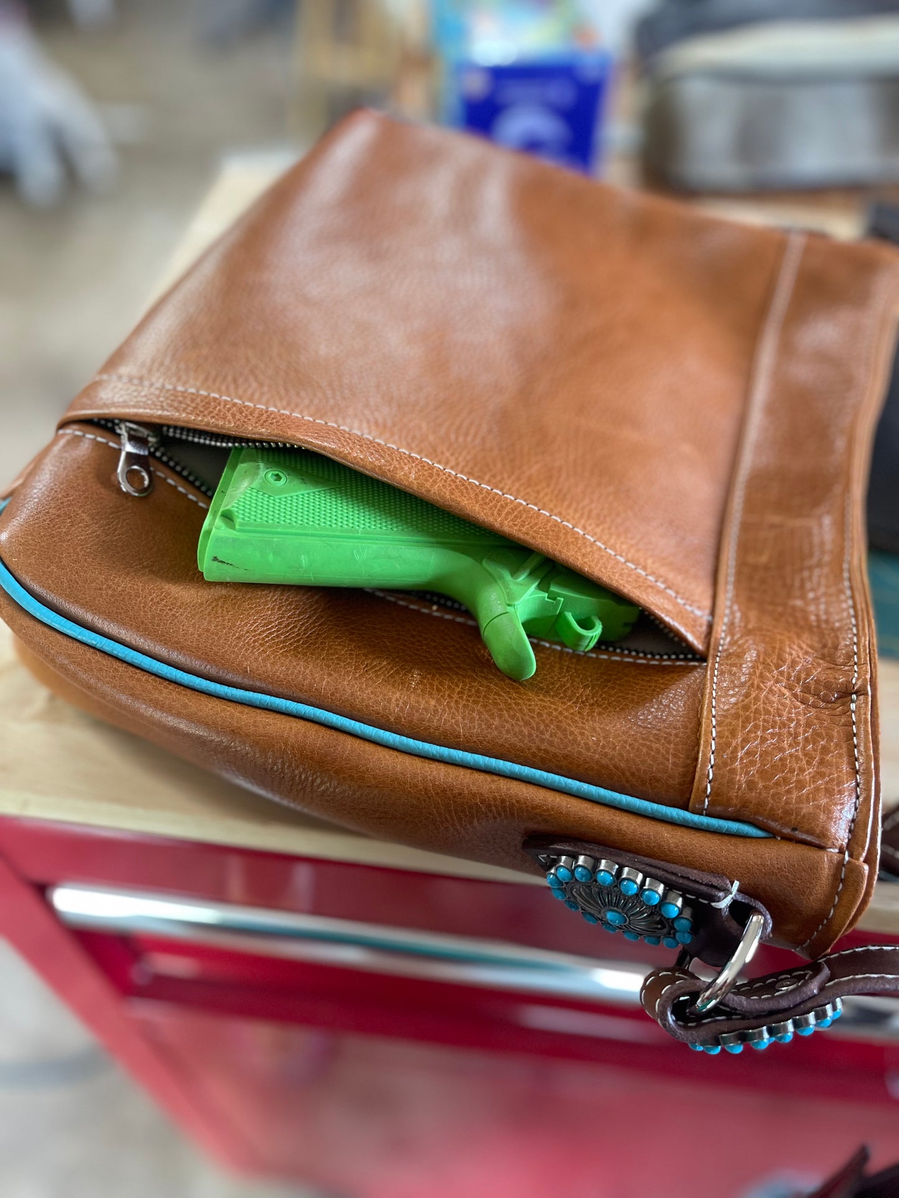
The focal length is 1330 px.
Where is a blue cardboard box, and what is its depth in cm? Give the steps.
Location: (535, 104)
Edge pixels: (448, 96), (602, 110)
Size in pixels = sqrt((602 - 448)**2 + (110 - 96)**2) = 155 px
Actual size ~ 8.5 cm
Distance from the camera = focal length * actual size / size in pixels = 1330 * 8.5 / 155 = 72.9 cm
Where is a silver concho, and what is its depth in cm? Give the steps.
Location: (621, 900)
Edge pixels: (543, 865), (692, 931)
Size in pixels = sqrt((692 - 543)**2 + (931 - 865)**2) = 163 px
Actual size ~ 4.6 cm
Distance from the camera = focal length * actual size / size in pixels = 1330 * 4.6 / 163 = 37.5 cm
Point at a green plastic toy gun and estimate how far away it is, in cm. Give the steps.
Location: (395, 554)
Edge pixels: (216, 492), (629, 629)
Size in pixels = sqrt((629 - 216)**2 + (629 - 492)**2) = 435 px
Actual size ~ 13.0 cm
Distance from the camera = focal length * actual size / size in pixels = 1330 * 13.0 / 435 = 39.7 cm
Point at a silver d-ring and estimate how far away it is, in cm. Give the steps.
Location: (733, 966)
Edge pixels: (702, 1014), (763, 918)
Size in pixels = sqrt((763 - 702)**2 + (1014 - 918)**2) = 114 px
Actual size ~ 3.2 cm
Distance from the camera = focal length * actual size / size in pixels = 1330 * 3.2 / 114 = 37.3 cm
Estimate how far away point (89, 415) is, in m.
0.408
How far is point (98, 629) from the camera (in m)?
0.395
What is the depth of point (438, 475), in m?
0.395
